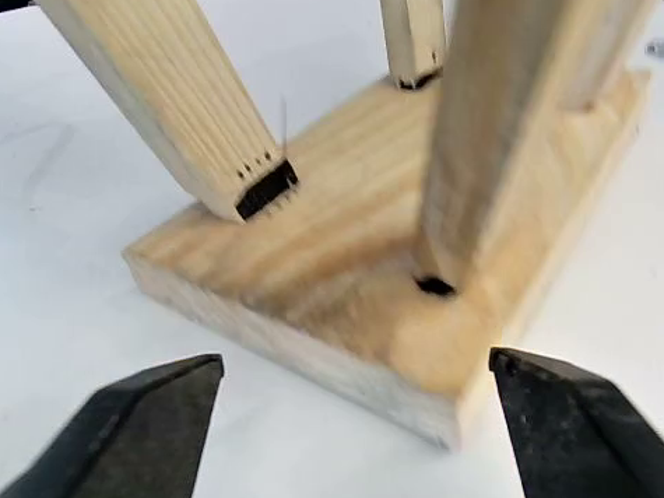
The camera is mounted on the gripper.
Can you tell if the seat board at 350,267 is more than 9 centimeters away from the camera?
yes
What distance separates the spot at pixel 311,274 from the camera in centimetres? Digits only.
15.3
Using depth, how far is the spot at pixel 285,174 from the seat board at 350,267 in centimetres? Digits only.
6.9
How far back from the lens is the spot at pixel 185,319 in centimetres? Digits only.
17.7
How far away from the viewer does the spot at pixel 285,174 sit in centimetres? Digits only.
20.1
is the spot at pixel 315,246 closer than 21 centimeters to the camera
yes
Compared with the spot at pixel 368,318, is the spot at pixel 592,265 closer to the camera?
no
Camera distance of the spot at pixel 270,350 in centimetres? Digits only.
15.0
